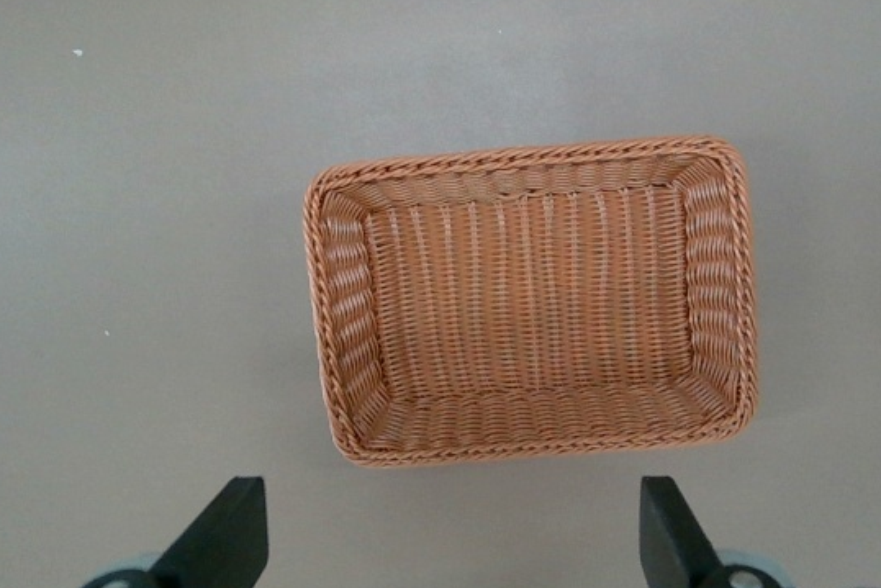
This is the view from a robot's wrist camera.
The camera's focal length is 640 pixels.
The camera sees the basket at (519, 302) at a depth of 22 inches.
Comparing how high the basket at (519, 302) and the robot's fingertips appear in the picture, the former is higher.
